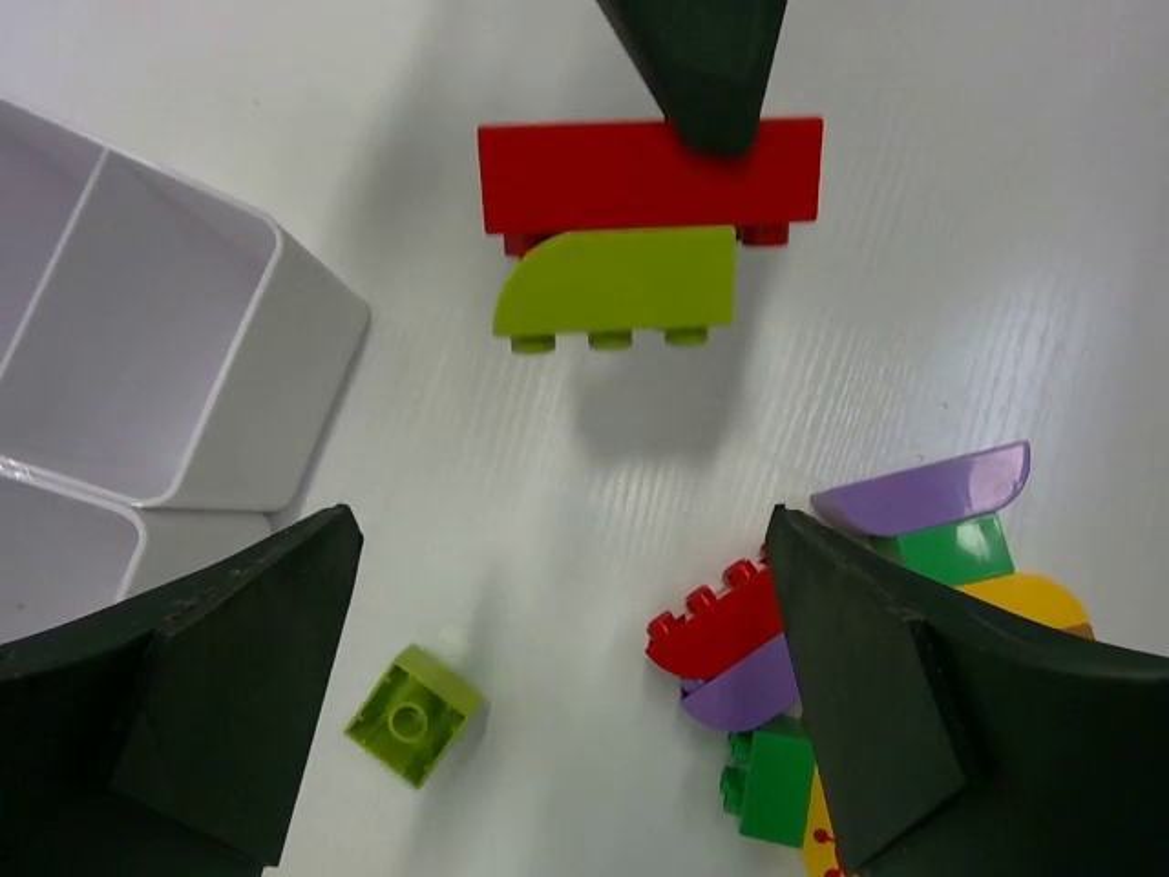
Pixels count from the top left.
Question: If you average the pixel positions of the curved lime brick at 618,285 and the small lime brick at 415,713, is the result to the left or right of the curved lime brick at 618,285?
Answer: left

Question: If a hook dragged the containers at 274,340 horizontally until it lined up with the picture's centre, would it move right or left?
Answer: right

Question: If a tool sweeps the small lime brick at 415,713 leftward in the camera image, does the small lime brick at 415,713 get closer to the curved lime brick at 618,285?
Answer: no

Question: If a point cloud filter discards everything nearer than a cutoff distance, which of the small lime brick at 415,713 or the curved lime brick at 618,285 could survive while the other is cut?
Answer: the small lime brick

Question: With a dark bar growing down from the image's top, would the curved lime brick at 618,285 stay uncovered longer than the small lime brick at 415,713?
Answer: no

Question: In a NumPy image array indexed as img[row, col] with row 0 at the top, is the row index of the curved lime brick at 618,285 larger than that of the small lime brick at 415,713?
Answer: no

